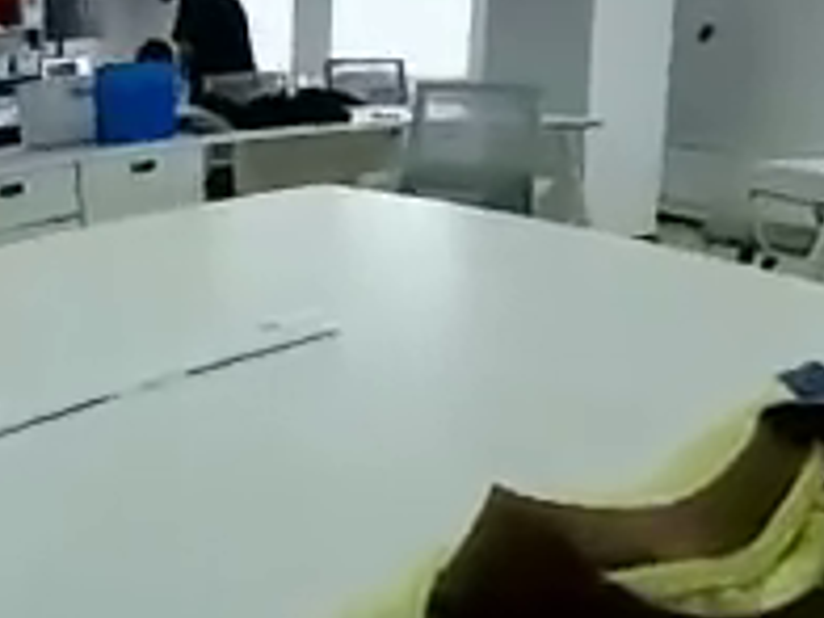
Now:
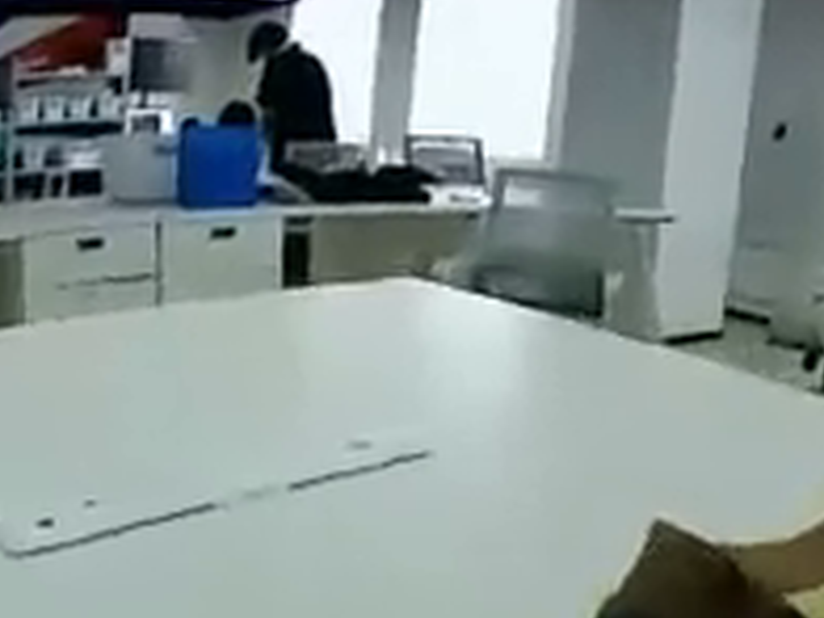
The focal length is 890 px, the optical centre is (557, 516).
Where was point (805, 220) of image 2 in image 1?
[736, 119]
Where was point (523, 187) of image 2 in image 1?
[446, 101]
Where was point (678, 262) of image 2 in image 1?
[607, 168]
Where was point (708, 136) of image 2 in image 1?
[632, 42]
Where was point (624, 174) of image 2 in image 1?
[548, 81]
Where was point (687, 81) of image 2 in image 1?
out of view
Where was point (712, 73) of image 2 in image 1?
out of view
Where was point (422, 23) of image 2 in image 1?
out of view
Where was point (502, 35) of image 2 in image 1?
out of view
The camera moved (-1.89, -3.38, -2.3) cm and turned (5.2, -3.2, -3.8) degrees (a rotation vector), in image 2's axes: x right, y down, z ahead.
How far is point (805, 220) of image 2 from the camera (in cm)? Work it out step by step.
Same point in image 1: (736, 119)
Lens distortion: too large to triangulate
Estimated depth ≈ 480.1 cm
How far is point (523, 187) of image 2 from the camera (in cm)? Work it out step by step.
Same point in image 1: (446, 101)
Lens distortion: too large to triangulate
Estimated depth ≈ 297.3 cm
